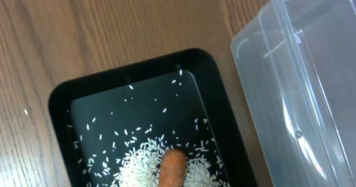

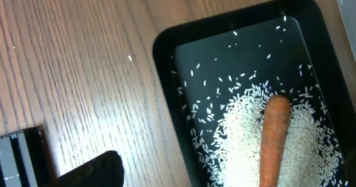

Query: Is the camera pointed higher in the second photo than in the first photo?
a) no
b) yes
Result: a) no
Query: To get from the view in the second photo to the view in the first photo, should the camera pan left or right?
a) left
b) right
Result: b) right
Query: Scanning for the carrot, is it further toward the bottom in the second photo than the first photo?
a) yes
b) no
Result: b) no
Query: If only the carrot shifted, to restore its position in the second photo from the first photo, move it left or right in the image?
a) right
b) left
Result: a) right
